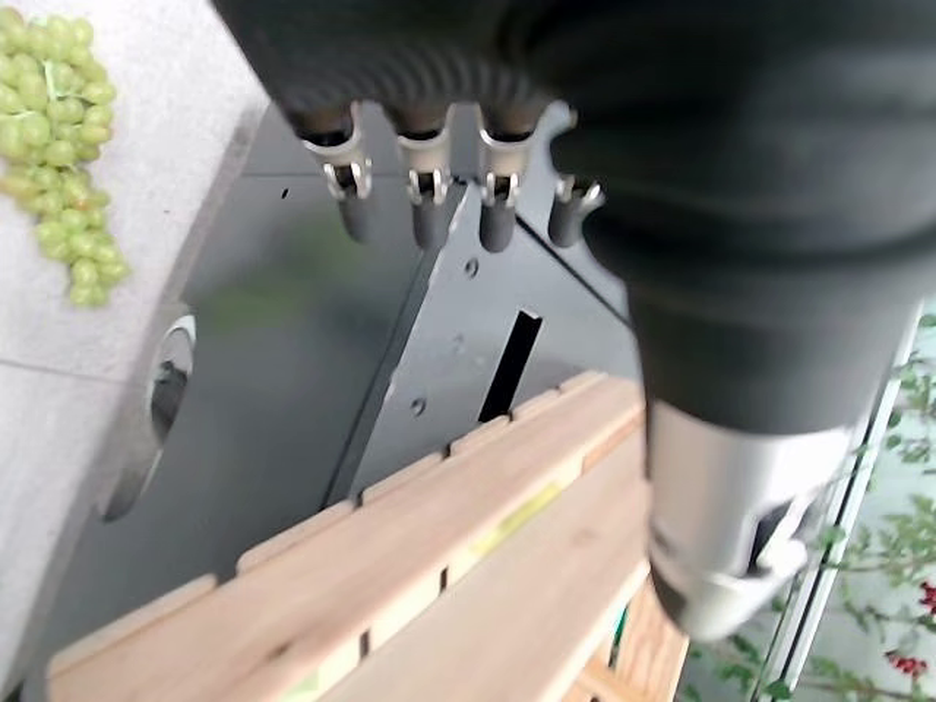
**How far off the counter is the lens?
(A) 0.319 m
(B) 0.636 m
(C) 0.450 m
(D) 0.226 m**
B

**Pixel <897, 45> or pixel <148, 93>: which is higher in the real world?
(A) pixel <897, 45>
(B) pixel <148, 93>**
A

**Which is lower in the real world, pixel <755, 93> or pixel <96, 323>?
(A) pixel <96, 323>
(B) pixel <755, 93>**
A

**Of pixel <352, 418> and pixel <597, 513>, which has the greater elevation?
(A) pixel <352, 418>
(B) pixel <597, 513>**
B

